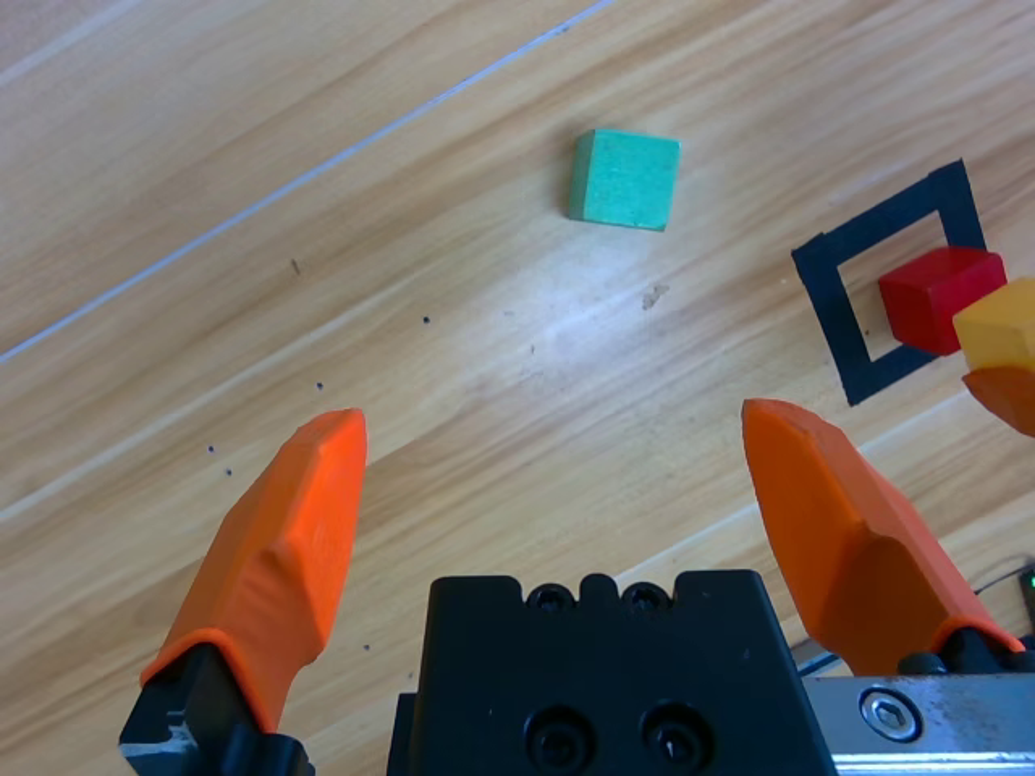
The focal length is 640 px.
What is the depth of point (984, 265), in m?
0.313
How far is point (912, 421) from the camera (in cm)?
38.1
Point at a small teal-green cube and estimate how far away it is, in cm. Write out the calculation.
Location: (623, 180)
Edge pixels: (615, 225), (631, 133)
Size in the image = √((631 - 615)² + (225 - 133)²) = 93 px
Actual size ≈ 4.0 cm
Depth = focal length × actual size / size in the image = 640 × 4.0 / 93 = 27.5 cm
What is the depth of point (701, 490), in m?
0.380
